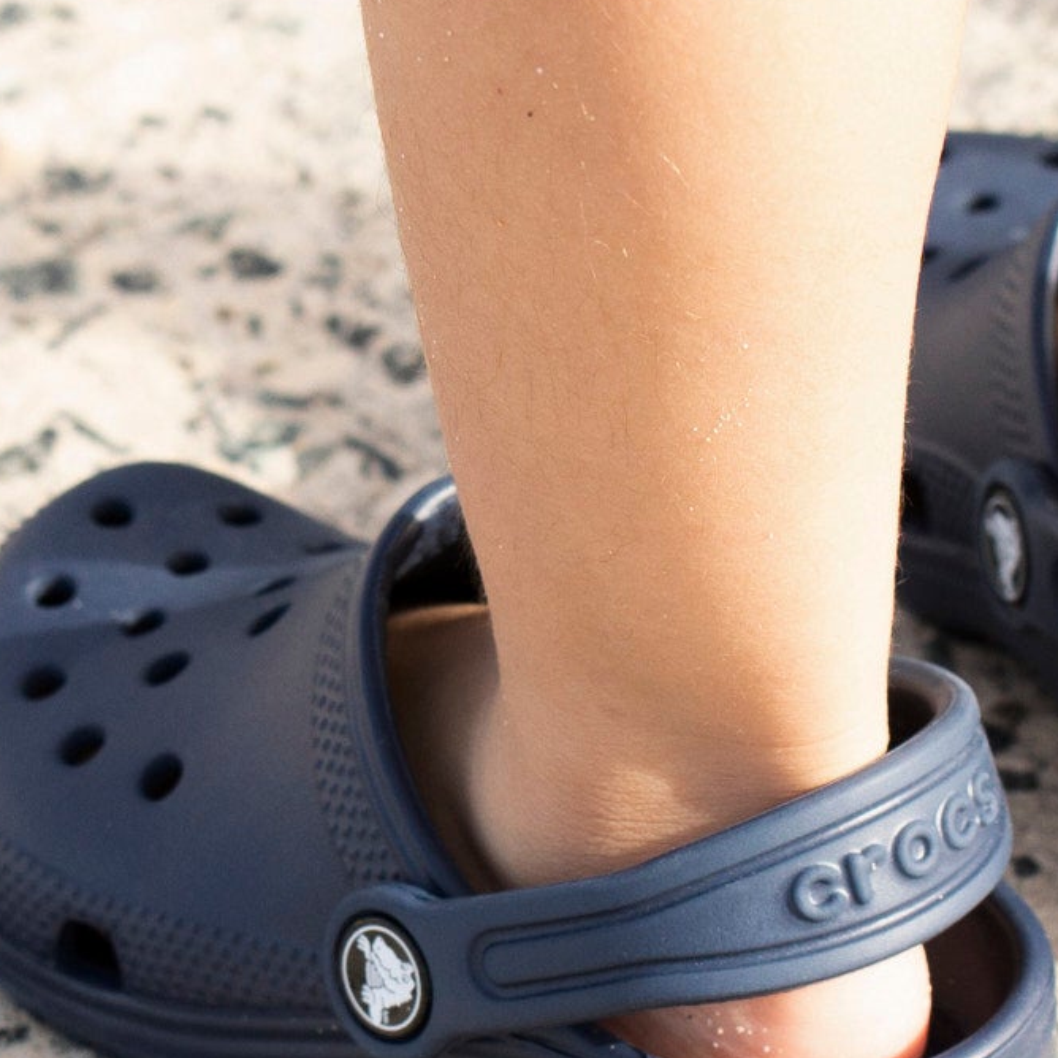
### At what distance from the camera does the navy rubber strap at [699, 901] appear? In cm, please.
Around 53.2 centimeters.

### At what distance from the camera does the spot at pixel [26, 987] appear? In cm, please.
Around 60.2 centimeters.

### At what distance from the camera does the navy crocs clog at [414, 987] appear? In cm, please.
Around 55.7 centimeters.

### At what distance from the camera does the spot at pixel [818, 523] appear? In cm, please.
Around 51.5 centimeters.

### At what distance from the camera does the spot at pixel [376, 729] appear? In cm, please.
Around 56.6 centimeters.

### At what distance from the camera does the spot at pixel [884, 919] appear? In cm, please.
Around 53.9 centimeters.

